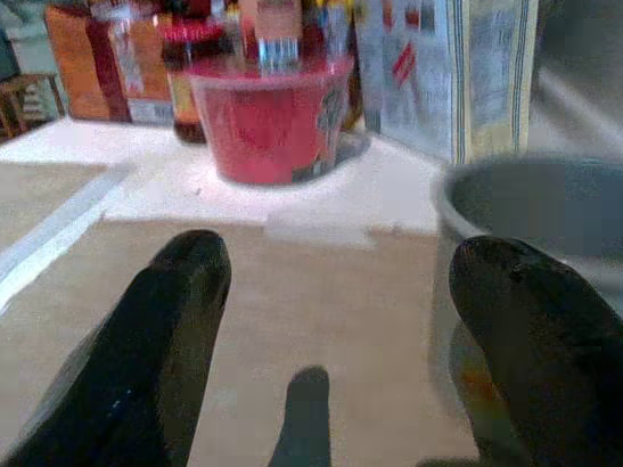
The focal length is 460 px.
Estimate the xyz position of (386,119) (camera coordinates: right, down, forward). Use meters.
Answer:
(0.069, -0.105, 0.417)

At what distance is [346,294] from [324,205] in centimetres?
10.4

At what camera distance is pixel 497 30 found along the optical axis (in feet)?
1.040

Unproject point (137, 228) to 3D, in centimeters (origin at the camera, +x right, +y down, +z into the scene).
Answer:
(-11.7, -0.4, 30.6)

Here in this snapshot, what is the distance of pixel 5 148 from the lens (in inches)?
18.40

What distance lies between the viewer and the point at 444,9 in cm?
30.4

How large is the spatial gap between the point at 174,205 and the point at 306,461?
0.226 metres

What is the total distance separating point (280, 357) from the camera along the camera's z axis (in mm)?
200

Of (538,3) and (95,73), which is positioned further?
(95,73)

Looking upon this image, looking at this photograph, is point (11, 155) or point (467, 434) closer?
point (467, 434)

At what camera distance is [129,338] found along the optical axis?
64mm

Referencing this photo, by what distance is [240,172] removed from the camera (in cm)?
35.2

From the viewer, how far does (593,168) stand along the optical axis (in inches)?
6.47

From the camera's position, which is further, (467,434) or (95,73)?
(95,73)

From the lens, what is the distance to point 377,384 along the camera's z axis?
0.605 feet

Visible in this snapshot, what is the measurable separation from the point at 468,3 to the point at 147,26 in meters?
0.312

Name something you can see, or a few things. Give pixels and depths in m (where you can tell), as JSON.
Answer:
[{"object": "grey mug", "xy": [560, 242]}, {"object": "red tub", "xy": [270, 116], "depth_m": 0.321}]

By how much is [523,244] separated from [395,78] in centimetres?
32.0
